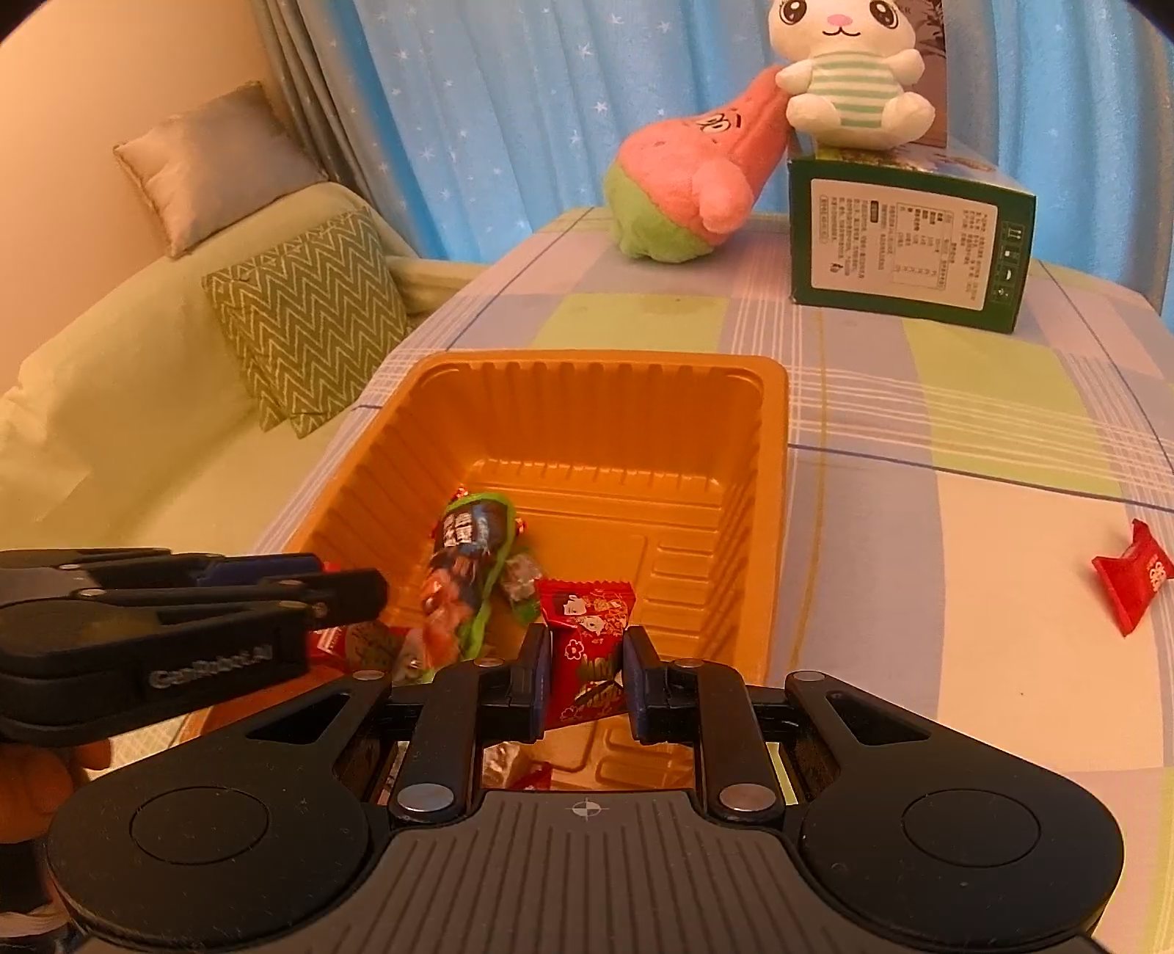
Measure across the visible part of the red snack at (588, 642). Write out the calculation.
Actual size: about 3.7 cm
Edge pixels: (584, 582), (595, 719)
Size in pixels = sqrt((595 - 584)^2 + (719 - 582)^2) = 137 px
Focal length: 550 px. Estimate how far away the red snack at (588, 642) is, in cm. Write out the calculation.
Distance = focal length * actual size / size in pixels = 550 * 3.7 / 137 = 14.9 cm
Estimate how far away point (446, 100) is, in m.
0.90
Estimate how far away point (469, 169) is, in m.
1.03
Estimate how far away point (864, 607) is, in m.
0.23
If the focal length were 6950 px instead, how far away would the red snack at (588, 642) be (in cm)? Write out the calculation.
Distance = focal length * actual size / size in pixels = 6950 * 3.7 / 137 = 187.7 cm
